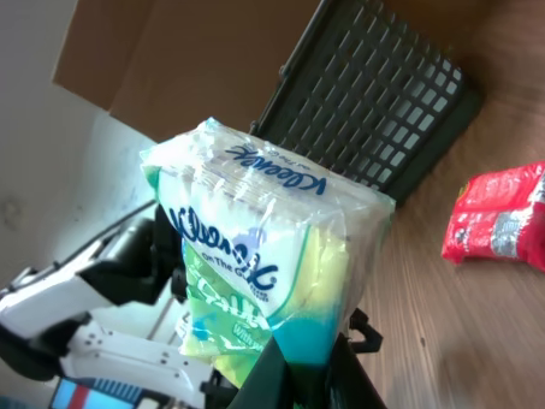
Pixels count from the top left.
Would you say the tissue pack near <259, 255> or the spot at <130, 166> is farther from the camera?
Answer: the spot at <130, 166>
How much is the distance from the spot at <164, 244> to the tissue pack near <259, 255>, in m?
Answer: 0.308 m
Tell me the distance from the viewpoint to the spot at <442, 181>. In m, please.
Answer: 0.555 m
